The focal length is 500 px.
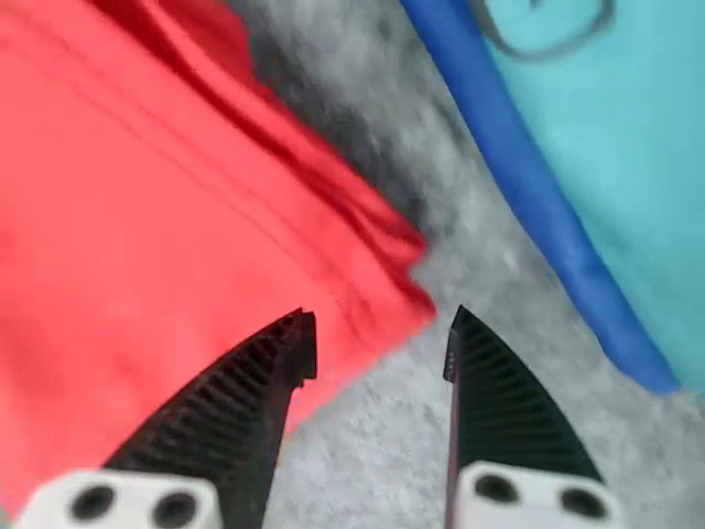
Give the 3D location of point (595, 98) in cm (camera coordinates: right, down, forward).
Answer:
(4.9, -3.1, 9.9)

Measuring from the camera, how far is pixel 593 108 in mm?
99

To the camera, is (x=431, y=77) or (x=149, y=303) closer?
(x=431, y=77)

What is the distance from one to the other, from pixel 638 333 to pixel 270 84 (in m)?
0.118

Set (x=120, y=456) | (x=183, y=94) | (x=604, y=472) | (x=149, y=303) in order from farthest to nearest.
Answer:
(x=604, y=472) > (x=149, y=303) > (x=183, y=94) > (x=120, y=456)

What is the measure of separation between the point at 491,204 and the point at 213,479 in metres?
0.103

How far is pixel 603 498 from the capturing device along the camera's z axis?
0.243ft

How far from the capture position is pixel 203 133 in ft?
0.396

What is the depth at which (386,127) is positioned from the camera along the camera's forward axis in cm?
13.6

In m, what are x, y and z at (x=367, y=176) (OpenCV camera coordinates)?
(0.006, -0.023, 0.142)

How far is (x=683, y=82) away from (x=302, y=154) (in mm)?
81

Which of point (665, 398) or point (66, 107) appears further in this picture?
point (665, 398)

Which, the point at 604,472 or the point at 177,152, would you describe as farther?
the point at 604,472

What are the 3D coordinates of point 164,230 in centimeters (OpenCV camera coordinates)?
(-5.4, -0.8, 15.0)

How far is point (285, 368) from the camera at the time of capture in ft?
0.366

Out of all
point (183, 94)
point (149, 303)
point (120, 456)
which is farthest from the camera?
point (149, 303)

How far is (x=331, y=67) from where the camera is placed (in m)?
0.131

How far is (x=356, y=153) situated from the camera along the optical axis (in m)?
0.140

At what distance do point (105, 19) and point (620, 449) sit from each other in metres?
0.207

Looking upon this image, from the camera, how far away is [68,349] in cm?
17.6

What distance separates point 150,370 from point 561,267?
13.8 centimetres

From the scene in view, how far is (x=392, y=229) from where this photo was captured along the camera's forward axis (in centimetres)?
12.9

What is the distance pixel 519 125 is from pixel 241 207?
7.1 centimetres
